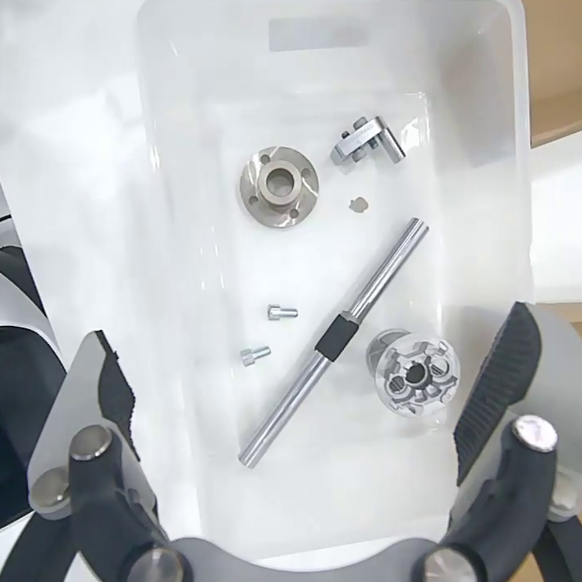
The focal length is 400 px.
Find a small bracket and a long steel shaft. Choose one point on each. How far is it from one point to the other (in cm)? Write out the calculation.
Small bracket: at (368, 143), depth ≈ 29.3 cm
Long steel shaft: at (374, 286), depth ≈ 30.5 cm
Difference in the image plane ≈ 10.8 cm
Depth difference = 30.5 - 29.3 = 1.2 cm
Total distance = √(difference in the image plane² + depth difference²) = √(10.8² + 1.2²) = 10.9 cm
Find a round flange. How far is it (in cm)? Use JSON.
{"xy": [280, 185], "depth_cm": 28.4}
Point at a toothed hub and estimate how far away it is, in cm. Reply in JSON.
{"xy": [412, 373], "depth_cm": 26.4}
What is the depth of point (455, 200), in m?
0.284
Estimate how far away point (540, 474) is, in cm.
7.0
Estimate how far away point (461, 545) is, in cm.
6.2
